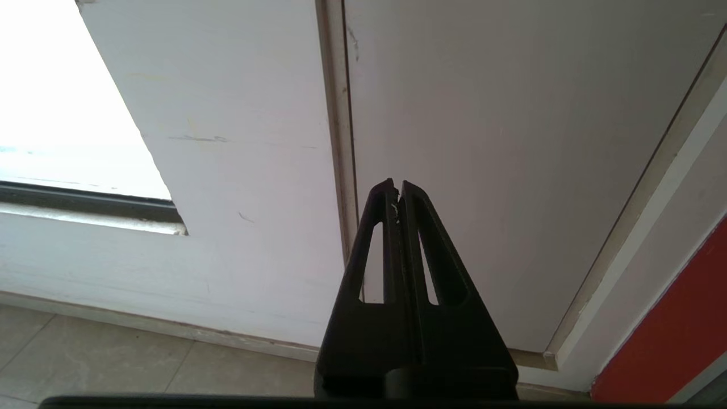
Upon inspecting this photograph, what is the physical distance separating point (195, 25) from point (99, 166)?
0.575 metres

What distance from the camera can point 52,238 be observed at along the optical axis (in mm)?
1070

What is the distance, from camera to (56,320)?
1358 mm

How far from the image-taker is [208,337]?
1242mm

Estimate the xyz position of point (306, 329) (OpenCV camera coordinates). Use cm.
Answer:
(-17.3, 36.1, 111.0)

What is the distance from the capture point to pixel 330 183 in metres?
0.731

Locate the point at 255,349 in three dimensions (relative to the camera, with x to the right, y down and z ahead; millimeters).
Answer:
(-358, 464, 1225)

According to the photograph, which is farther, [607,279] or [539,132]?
[607,279]

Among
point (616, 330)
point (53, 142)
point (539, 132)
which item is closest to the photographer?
point (539, 132)

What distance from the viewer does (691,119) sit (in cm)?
54.7

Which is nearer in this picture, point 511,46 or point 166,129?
point 511,46

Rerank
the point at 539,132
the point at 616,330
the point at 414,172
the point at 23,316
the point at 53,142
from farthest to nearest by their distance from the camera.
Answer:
1. the point at 23,316
2. the point at 53,142
3. the point at 616,330
4. the point at 414,172
5. the point at 539,132

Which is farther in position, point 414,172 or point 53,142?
point 53,142

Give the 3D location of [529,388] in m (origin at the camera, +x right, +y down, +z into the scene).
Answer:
(0.458, 0.501, 1.028)

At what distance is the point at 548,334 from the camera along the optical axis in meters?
0.946

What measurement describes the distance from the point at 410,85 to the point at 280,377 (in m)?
0.993

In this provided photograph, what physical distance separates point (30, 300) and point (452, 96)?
1667 mm

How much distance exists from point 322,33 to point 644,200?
61.1 cm

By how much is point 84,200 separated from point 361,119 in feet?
2.764

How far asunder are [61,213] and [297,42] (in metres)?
0.892

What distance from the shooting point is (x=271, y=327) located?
114.6 cm

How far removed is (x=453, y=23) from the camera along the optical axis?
53.0cm

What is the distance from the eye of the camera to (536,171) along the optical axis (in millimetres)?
657
